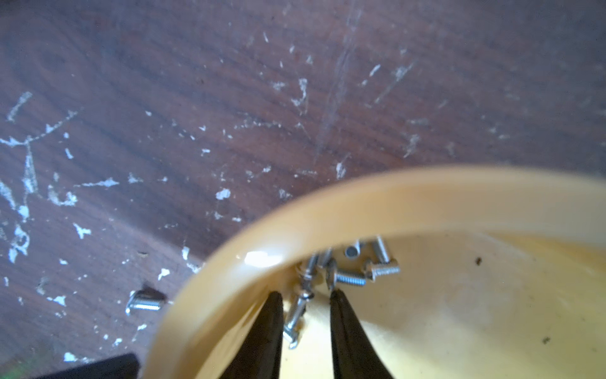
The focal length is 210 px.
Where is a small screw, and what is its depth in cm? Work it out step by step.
Position in the image: (373, 270)
Edge pixels: (364, 273), (396, 261)
Size in pixels = √((396 − 364)² + (273 − 261)²) = 34 px
Physical size ≈ 1.4 cm
Depth = focal length × physical size ÷ size in pixels = 210 × 1.4 ÷ 34 = 8.6 cm
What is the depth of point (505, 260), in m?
0.082
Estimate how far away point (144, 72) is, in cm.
9.5
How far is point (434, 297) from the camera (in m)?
0.090
